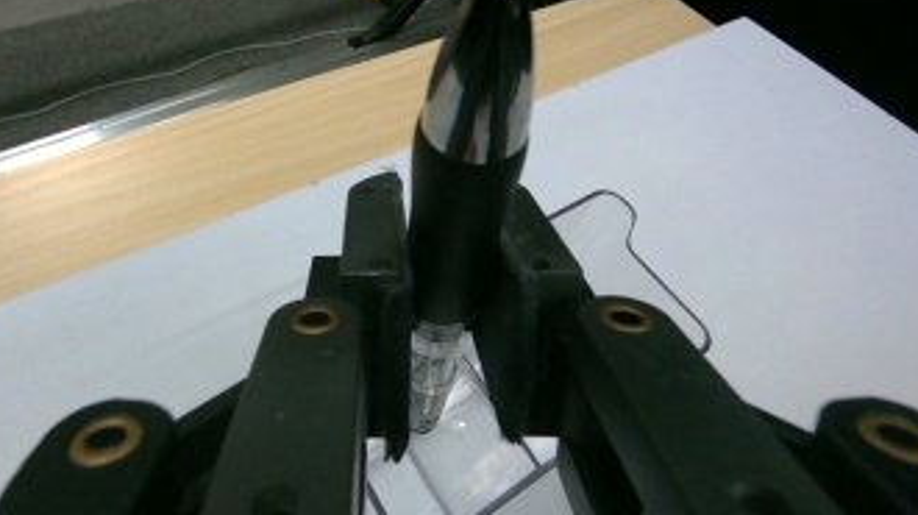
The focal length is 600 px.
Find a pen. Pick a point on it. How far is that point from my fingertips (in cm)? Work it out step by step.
Where the fingertips would meet: at (438, 215), depth ≈ 11.2 cm
Pen: at (477, 112), depth ≈ 6.8 cm
Ahead = object depth - fingertip depth = 6.8 - 11.2 = -4.4 cm
Right of the fingertips ≈ 0.0 cm
Down from the fingertips ≈ -1.4 cm
Straight-line distance = sqrt(ahead^2 + right^2 + down^2) = sqrt((-4.4)^2 + 0.0^2 + (-1.4)^2) = 4.6 cm
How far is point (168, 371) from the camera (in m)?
0.258
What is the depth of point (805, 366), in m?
0.295
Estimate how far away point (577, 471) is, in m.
0.071
